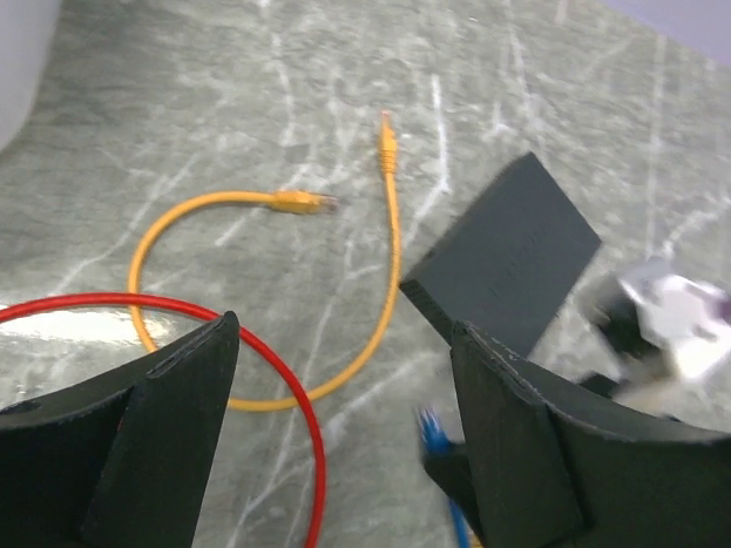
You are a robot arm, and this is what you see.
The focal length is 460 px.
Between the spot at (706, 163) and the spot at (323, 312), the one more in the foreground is the spot at (323, 312).
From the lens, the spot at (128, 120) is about 265 mm away.
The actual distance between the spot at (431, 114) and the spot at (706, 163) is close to 369 mm.
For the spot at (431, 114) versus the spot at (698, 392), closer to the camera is the spot at (431, 114).
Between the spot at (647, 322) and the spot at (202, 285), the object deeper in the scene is the spot at (202, 285).
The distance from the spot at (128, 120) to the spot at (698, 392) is 516 mm.
